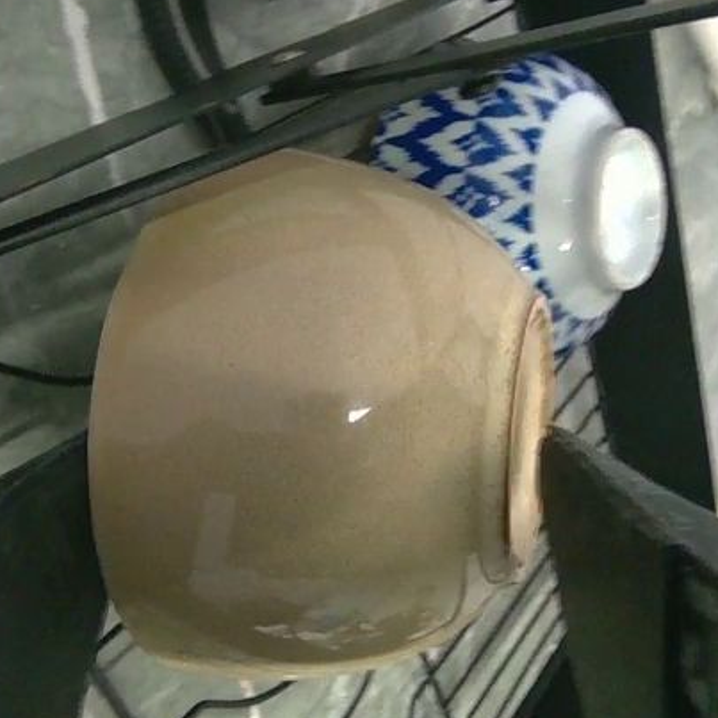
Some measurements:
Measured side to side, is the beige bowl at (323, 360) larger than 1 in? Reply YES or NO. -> YES
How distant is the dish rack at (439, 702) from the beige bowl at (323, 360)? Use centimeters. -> 25.8 cm
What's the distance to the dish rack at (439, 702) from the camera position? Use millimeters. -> 321 mm
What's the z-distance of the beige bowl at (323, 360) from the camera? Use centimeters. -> 11.2 cm
